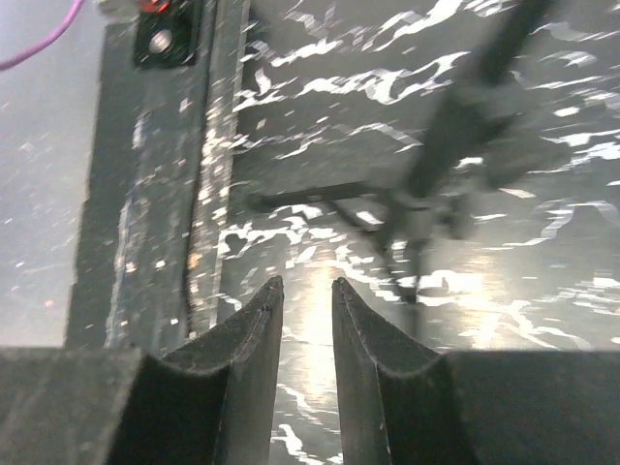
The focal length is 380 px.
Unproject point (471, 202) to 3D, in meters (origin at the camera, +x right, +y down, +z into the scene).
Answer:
(0.116, -0.024, 0.274)

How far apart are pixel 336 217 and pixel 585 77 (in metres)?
0.201

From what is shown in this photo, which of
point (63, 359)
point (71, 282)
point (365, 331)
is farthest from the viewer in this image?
point (71, 282)

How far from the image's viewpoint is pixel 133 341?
33.9 centimetres

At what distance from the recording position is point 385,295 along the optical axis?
28.3 centimetres

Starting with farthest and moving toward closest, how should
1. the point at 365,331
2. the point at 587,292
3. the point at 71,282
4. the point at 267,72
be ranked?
the point at 71,282, the point at 267,72, the point at 587,292, the point at 365,331

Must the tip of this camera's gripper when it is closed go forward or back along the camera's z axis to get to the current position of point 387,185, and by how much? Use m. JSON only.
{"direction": "forward", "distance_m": 0.143}

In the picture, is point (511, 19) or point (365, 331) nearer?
point (365, 331)

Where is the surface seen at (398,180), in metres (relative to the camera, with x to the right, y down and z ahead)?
(0.067, -0.043, 0.290)

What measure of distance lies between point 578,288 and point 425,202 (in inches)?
4.50

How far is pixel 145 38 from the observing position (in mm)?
373

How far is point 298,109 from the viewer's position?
0.321 m

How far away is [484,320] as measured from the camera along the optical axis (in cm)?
26.2

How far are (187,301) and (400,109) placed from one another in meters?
0.239

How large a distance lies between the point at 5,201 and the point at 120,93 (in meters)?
0.175

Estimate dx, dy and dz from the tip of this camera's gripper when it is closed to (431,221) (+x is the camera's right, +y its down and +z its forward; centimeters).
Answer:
(9.1, -3.1, 13.1)

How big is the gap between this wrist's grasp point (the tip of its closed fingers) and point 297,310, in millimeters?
156

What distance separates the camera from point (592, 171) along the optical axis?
0.255 meters

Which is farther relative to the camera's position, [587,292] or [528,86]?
[528,86]

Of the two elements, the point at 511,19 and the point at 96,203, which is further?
the point at 96,203

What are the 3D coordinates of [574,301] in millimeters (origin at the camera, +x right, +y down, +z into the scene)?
(175, 43, 248)

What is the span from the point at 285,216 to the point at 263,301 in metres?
0.202

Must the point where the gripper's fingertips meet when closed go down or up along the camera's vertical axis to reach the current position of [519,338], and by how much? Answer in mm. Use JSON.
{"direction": "down", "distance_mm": 49}

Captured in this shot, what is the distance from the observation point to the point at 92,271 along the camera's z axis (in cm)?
35.9

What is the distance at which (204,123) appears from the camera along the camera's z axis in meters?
0.351

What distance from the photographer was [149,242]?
1.144ft

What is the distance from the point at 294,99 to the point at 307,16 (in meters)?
0.076
